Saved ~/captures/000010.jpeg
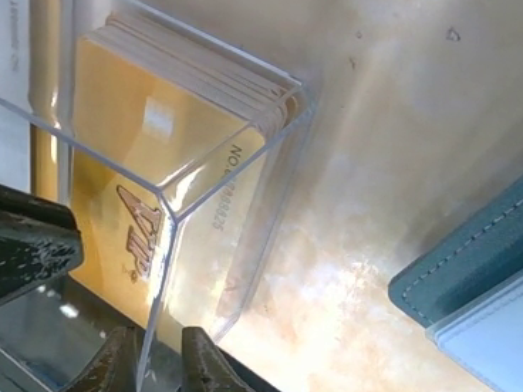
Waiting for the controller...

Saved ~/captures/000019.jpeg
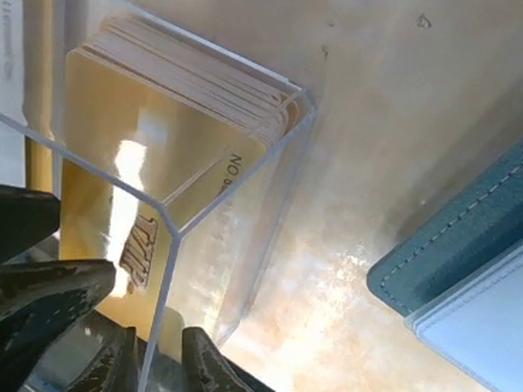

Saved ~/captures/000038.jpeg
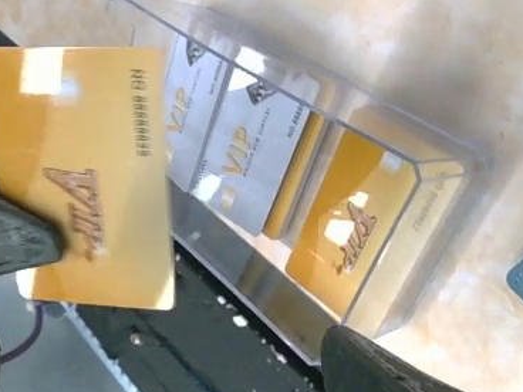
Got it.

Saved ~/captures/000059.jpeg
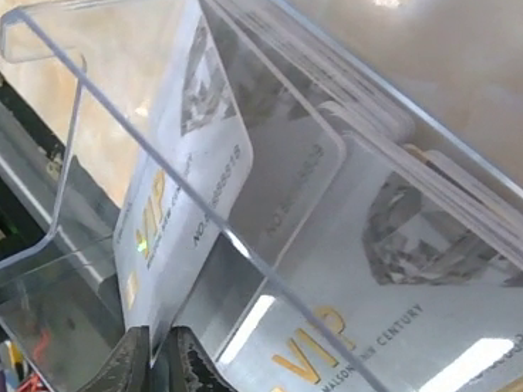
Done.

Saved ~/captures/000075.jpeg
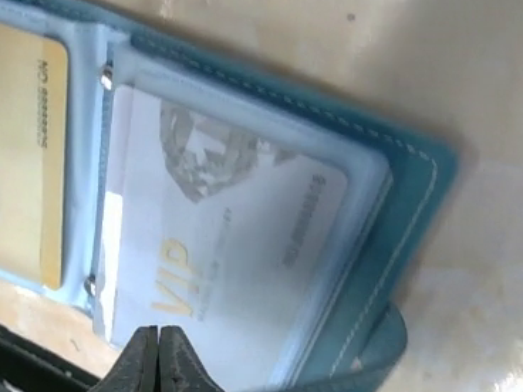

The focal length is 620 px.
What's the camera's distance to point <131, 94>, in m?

roughly 0.138m

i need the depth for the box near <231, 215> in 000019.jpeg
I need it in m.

roughly 0.156m

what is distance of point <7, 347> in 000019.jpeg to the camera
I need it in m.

roughly 0.138m

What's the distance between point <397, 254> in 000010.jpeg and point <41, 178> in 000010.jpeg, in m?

roughly 0.118m

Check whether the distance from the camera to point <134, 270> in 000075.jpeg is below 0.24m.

yep

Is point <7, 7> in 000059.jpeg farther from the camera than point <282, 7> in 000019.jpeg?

yep

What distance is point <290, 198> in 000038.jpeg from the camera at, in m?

roughly 0.318m

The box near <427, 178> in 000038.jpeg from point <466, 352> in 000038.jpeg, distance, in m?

roughly 0.083m

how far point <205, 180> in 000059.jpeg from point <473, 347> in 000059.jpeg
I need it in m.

roughly 0.062m

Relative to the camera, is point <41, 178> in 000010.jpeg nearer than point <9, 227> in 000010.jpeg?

nope

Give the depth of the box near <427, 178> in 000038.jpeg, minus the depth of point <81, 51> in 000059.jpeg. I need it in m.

0.054m

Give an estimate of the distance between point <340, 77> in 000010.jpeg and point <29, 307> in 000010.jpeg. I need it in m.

roughly 0.199m

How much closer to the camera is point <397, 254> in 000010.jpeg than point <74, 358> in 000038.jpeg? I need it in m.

0.322m

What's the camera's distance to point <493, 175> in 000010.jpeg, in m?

roughly 0.145m

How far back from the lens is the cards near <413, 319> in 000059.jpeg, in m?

roughly 0.121m

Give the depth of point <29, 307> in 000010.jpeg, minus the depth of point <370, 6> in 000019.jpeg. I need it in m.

0.142m

